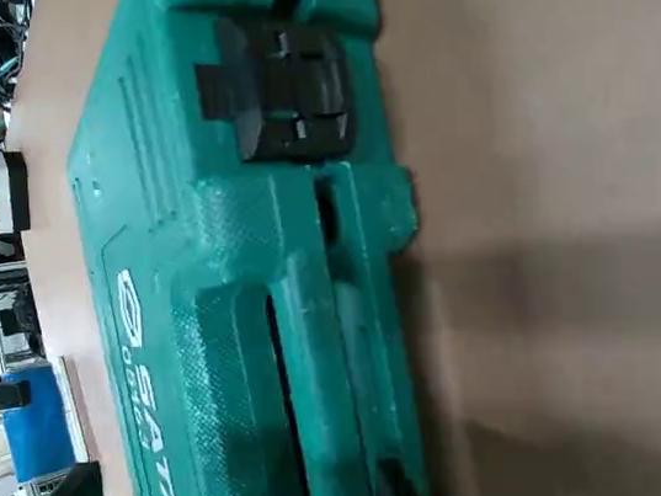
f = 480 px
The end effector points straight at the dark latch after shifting 1 centimeter to the right and 12 centimeters up.
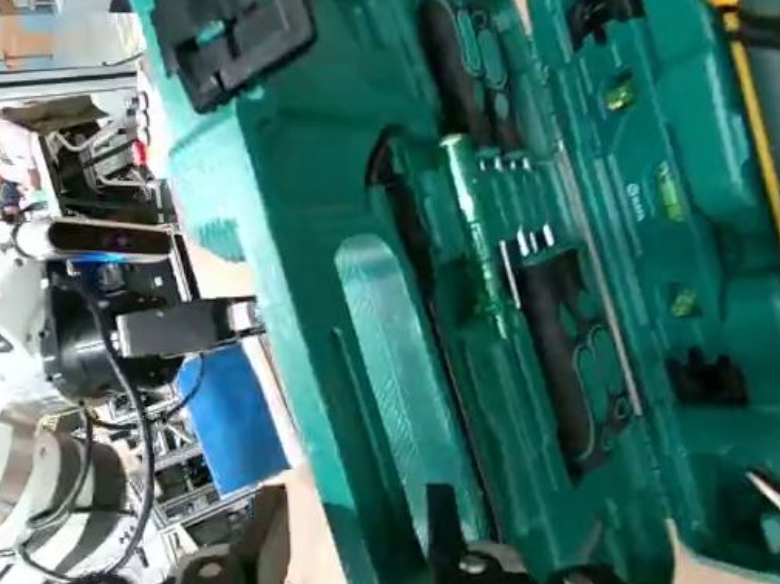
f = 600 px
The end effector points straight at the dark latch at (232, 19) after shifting 2 centimeters to the left and 11 centimeters up.
